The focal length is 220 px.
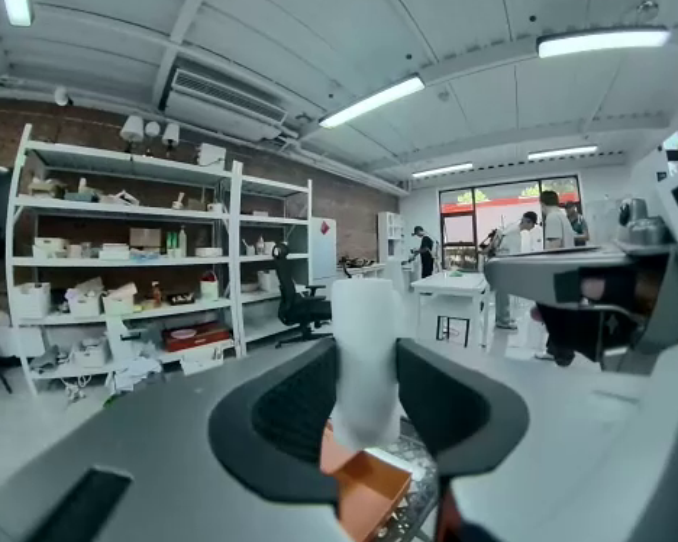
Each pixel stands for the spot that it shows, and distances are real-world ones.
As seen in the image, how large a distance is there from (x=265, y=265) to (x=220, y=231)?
759 mm

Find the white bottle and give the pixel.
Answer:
[365,363]

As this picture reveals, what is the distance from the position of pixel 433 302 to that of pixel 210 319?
8.226 feet

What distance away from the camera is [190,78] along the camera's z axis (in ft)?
4.50

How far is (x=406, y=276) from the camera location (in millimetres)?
4884

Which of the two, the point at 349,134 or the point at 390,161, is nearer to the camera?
the point at 349,134

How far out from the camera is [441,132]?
2.73m

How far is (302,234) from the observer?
287.0cm

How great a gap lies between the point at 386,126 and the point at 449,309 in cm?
264.6

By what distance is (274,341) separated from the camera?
260.2 centimetres

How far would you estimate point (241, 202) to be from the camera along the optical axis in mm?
2704

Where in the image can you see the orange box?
(367, 500)

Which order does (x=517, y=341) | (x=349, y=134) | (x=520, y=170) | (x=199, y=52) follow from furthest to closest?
(x=520, y=170)
(x=349, y=134)
(x=517, y=341)
(x=199, y=52)

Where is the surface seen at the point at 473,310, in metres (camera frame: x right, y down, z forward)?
(1.027, 0.340, 1.537)

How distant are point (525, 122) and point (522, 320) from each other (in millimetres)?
2869

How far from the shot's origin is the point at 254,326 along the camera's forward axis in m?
2.62

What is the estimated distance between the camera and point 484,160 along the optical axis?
355.7cm

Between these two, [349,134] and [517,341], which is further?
[349,134]

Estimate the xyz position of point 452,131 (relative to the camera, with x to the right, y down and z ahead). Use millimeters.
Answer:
(1723, -2092, 2628)
